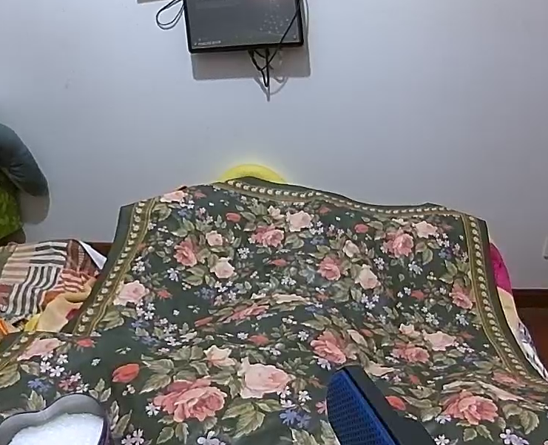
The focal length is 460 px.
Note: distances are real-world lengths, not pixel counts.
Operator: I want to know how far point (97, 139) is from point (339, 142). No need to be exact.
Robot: 3 ft.
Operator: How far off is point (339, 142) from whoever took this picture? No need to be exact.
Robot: 5 ft.
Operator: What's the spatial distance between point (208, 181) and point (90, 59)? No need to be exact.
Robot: 2 ft.
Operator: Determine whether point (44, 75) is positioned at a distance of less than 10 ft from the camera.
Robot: Yes.
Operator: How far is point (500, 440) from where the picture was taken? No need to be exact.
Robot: 1 ft.
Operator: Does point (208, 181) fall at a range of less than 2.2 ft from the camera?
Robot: No.
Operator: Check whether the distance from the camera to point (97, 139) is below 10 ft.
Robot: Yes.
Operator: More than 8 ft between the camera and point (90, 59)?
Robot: No.
